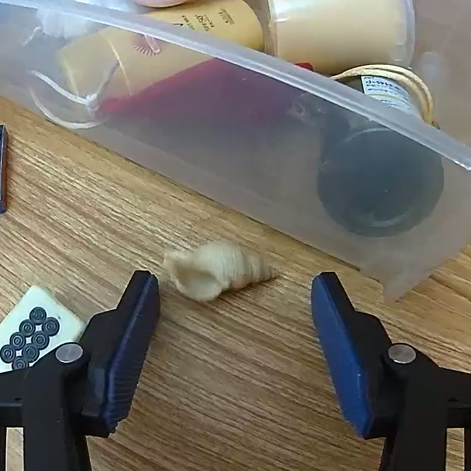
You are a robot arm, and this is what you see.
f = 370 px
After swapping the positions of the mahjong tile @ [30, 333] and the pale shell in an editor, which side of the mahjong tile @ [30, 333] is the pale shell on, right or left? left
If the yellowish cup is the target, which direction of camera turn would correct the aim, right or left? right
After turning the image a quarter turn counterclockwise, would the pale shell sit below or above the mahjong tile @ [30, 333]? above
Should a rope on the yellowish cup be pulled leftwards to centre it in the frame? yes
